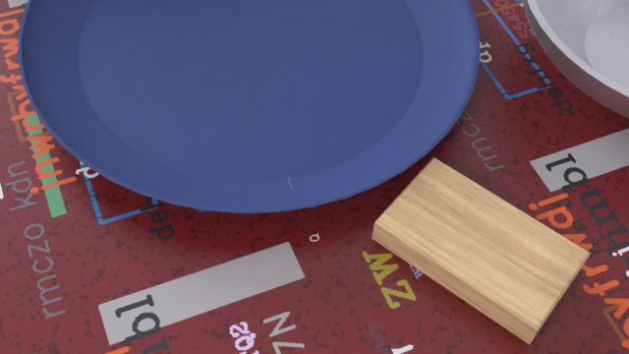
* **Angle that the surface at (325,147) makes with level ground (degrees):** 0 deg
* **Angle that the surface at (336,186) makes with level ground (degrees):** 26 deg
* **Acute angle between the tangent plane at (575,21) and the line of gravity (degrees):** 60 deg
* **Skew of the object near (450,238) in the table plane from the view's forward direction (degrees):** 55 deg
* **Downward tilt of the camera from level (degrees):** 54 deg
